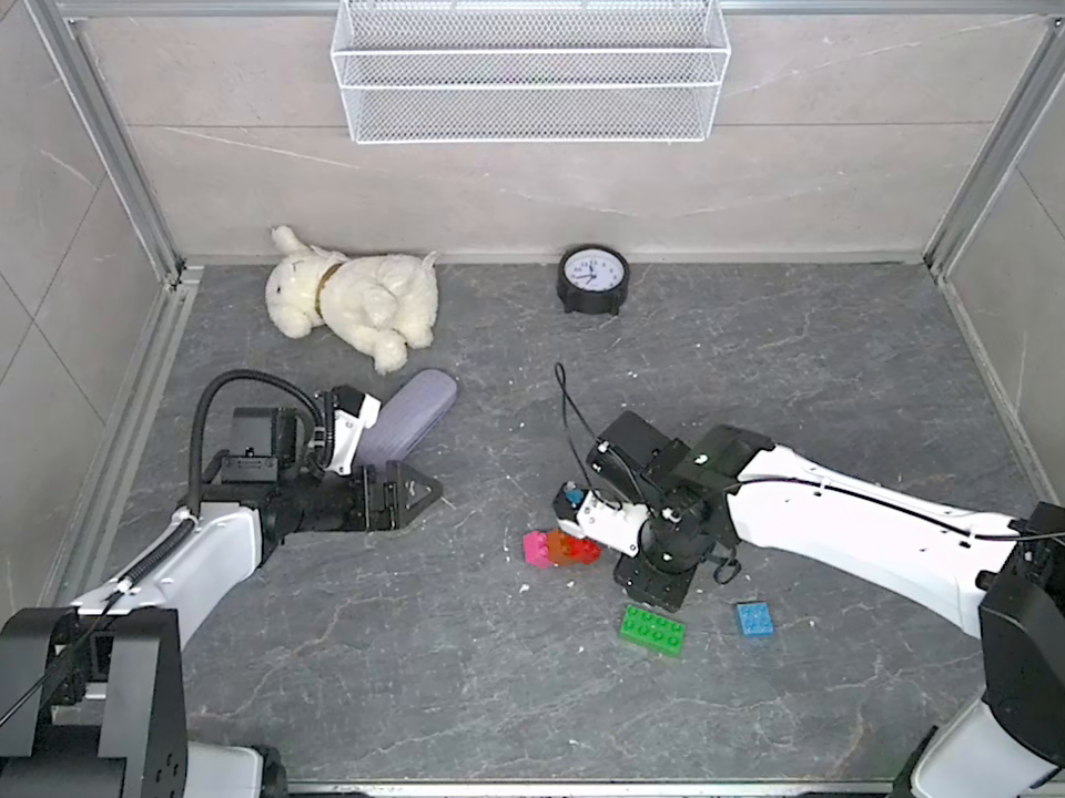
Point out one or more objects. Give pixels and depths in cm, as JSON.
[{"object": "pink lego brick", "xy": [535, 549], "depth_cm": 90.4}, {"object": "purple glasses case", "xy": [407, 413], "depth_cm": 101.9}, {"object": "black round clock", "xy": [594, 278], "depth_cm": 117.4}, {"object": "cream plush dog toy", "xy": [382, 305], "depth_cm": 103.2}]
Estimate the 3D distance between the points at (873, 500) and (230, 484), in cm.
49.9
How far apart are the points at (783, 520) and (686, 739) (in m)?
0.37
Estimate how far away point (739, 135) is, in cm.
109.9
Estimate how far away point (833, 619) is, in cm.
88.9
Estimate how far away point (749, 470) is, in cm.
59.9
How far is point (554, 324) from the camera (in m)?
1.16
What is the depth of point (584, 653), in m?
0.86
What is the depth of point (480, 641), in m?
0.87
